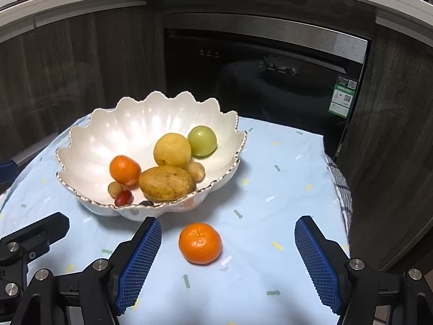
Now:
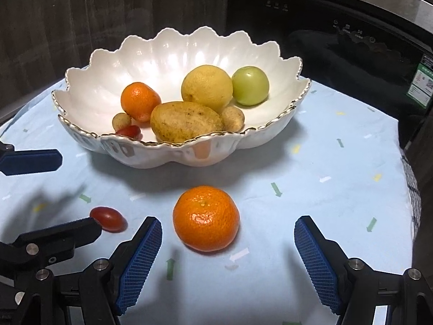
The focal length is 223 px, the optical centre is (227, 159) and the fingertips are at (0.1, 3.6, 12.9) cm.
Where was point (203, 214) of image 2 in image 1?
[199, 240]
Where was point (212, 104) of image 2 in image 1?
[180, 164]
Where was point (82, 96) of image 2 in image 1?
[77, 173]
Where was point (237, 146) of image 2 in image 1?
[208, 193]
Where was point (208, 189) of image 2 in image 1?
[196, 225]
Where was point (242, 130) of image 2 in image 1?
[208, 182]
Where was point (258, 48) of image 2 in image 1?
[201, 105]
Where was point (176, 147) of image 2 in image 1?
[173, 205]
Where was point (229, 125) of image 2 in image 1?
[196, 177]
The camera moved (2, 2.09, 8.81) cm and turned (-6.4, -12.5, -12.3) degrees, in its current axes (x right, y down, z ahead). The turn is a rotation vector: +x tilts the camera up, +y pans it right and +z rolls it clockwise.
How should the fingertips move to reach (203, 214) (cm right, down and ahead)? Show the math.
In image 1: (199, 240)
Lens distortion: small
With the camera's turn undone = (199, 240) rotated by (6.4, 12.5, 12.3) degrees = (234, 210)
Disparity in x = 234 - 203 = 31 px
Pixels from centre = 234 - 227 = 7 px
Depth = (focal length × move right - pixels from centre × move ahead) / disparity = (223 × 2 - 7 × 8.81) / 31 = (446 - 61.67) / 31 = 384.33 / 31 = 12.4 cm
Right of the camera = (x - centre x) × depth / focal length = (203 - 227) × 12.4 / 223 = -1.3 cm
Down from the camera = (y - centre y) × depth / focal length = (214 - 159) × 12.4 / 223 = 3.1 cm
Offset = (right, down, depth) - fingertips = (-1.3, 3.1, 12.4) - (0.1, 3.6, 12.9) = (-1.4, -0.5, -0.5) cm
Between the fingers? yes
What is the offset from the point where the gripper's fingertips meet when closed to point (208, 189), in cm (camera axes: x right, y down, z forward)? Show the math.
In image 1: (196, 225)
Lens distortion: small
With the camera's turn undone = (196, 225) rotated by (6.4, 12.5, 12.3) degrees = (234, 196)
Disparity in x = 234 - 208 = 26 px
Pixels from centre = 234 - 227 = 7 px
Depth = (focal length × move right - pixels from centre × move ahead) / disparity = (223 × 2 - 7 × 8.81) / 26 = (446 - 61.67) / 26 = 384.33 / 26 = 14.8 cm
Right of the camera = (x - centre x) × depth / focal length = (208 - 227) × 14.8 / 223 = -1.3 cm
Down from the camera = (y - centre y) × depth / focal length = (189 - 159) × 14.8 / 223 = 2.0 cm
Offset = (right, down, depth) - fingertips = (-1.3, 2.0, 14.8) - (0.1, 3.6, 12.9) = (-1.4, -1.6, 1.9) cm
Between the fingers? no
